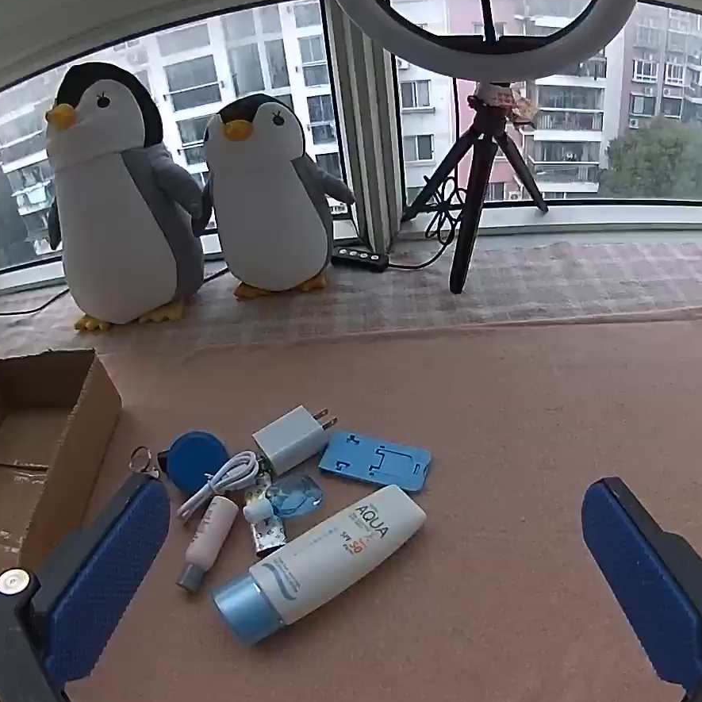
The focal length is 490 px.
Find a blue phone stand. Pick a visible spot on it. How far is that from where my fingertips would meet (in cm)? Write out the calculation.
Where the fingertips would meet: at (379, 471), depth ≈ 12.9 cm
Blue phone stand: at (377, 461), depth ≈ 35.0 cm
Forward = object depth - fingertip depth = 35.0 - 12.9 = 22.1 cm
Right of the fingertips ≈ 0.1 cm
Down from the fingertips ≈ 5.4 cm
Distance = √(forward² + right² + down²) = √(22.1² + 0.1² + 5.4²) = 22.8 cm
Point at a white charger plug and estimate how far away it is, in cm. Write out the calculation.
Pixel: (289, 441)
Edges: (263, 456), (324, 419)
Apparent size = √((324 - 263)² + (456 - 419)²) = 71 px
Real size ≈ 5.3 cm
Depth = focal length × real size / apparent size = 490 × 5.3 / 71 = 36.6 cm
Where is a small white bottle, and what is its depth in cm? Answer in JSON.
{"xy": [210, 540], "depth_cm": 29.5}
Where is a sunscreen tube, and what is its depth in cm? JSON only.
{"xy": [325, 564], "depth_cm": 26.9}
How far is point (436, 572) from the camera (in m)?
0.284
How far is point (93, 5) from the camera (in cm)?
36.7
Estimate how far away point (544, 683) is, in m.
0.217
